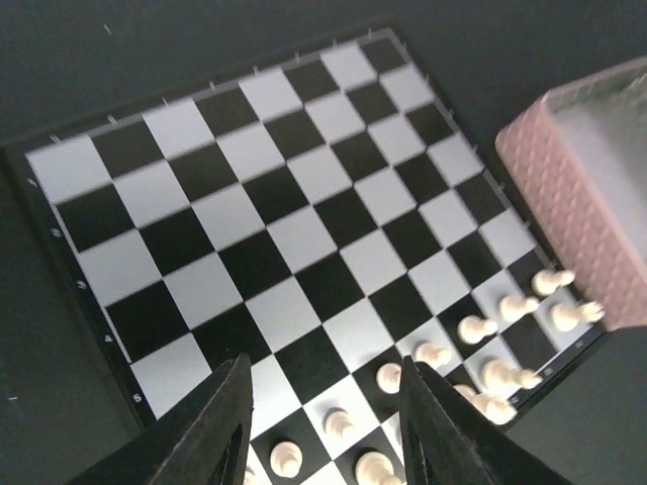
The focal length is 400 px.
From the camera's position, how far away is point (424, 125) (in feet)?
0.92

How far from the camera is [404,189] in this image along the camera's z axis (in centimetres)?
26.1

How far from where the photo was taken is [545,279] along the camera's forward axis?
0.26 metres

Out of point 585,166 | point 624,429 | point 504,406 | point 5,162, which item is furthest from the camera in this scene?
point 585,166

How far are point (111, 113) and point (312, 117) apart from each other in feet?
0.40

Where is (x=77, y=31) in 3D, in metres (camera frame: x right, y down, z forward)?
(-0.163, -0.141, 0.258)

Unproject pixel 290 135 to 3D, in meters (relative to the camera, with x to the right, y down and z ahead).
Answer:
(-0.022, -0.070, 0.253)

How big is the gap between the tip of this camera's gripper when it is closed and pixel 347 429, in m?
0.13

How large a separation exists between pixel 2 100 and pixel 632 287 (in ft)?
1.34

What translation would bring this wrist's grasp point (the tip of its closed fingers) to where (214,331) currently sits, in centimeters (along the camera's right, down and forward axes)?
(-5.9, 1.3, 11.4)

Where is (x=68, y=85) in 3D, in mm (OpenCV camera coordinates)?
(-162, -101, 246)

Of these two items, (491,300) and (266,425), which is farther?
(491,300)

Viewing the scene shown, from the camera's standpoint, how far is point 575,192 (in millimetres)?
263

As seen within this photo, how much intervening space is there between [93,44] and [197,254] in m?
0.16

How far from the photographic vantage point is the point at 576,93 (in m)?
0.30

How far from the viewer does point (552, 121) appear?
0.26m

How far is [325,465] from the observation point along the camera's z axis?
0.667 feet

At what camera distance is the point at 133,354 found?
199 millimetres

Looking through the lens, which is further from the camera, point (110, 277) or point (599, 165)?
point (599, 165)

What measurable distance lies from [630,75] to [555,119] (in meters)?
0.07

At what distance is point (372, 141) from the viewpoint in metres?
0.27

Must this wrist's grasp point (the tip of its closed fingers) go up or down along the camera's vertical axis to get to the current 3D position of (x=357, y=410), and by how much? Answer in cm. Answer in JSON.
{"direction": "down", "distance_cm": 5.7}

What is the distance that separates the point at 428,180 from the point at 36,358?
0.25m

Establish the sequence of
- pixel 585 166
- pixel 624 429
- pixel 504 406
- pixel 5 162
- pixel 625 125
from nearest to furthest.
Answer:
pixel 504 406
pixel 5 162
pixel 624 429
pixel 585 166
pixel 625 125

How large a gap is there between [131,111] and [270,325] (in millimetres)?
151

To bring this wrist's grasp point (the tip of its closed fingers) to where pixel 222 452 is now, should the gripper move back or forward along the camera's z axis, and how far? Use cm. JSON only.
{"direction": "back", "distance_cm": 2.2}

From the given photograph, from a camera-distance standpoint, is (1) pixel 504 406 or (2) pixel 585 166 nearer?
(1) pixel 504 406
